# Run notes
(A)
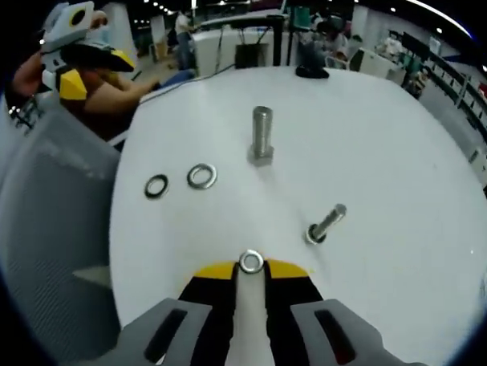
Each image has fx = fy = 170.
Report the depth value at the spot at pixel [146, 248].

0.146 metres.

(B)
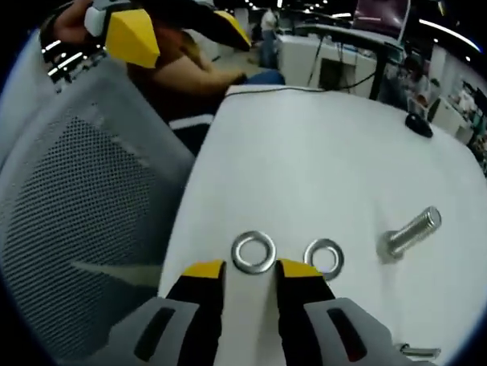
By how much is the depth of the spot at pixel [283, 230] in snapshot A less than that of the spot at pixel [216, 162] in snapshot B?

0.042 metres.

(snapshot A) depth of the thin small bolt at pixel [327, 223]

0.112 metres.

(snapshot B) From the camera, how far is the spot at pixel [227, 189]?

0.169 metres.

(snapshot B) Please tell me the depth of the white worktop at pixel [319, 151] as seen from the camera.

0.193 metres.

